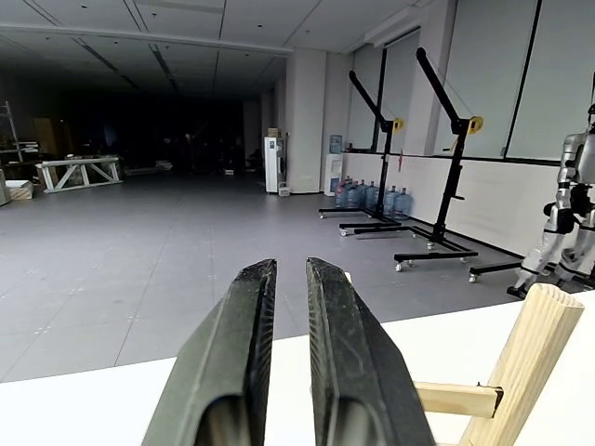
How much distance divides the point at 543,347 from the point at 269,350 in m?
0.17

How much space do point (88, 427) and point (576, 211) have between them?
6.807 feet

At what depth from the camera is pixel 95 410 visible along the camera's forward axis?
37.3cm

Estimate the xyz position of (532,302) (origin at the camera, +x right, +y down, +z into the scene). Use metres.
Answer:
(0.137, 0.035, 0.165)

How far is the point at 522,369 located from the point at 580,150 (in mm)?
1861

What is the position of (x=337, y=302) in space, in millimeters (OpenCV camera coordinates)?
(10, 15, 70)

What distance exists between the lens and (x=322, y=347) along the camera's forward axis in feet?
0.20

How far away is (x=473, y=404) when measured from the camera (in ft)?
0.58

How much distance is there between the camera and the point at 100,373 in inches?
16.84

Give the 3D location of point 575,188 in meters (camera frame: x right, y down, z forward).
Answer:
(1.436, -0.286, 1.454)

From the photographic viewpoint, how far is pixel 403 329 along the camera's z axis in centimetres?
54.6

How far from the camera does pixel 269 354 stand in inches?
2.81

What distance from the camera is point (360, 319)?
0.07 m

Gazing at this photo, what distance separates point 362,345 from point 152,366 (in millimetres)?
486

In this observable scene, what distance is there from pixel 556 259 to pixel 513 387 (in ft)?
6.75

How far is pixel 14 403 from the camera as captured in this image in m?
0.37

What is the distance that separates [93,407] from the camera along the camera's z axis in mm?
376

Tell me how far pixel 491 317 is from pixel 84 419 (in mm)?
716
